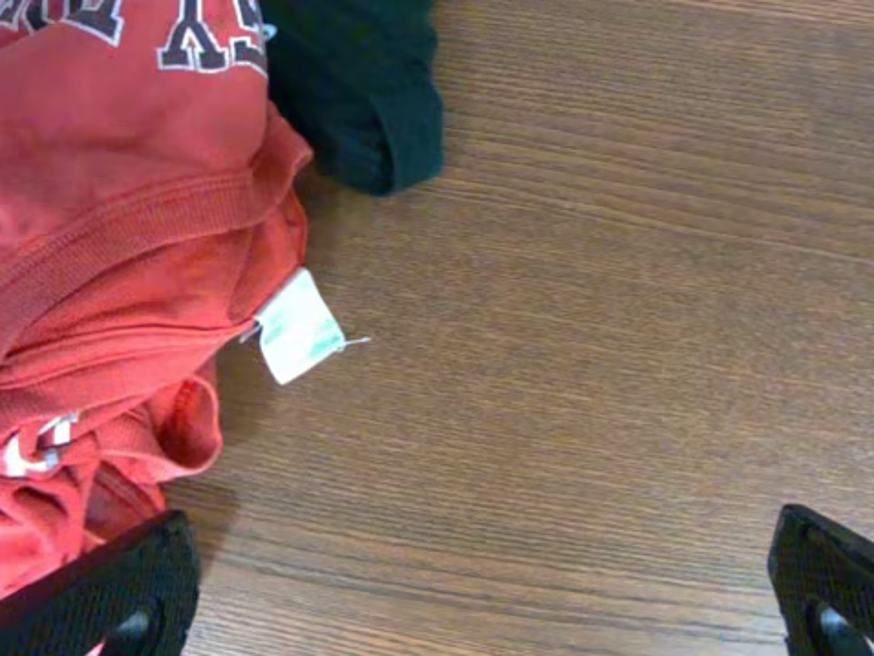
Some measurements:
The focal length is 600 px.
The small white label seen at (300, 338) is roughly 3 centimeters across.
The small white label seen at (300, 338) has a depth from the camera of 24 centimeters.
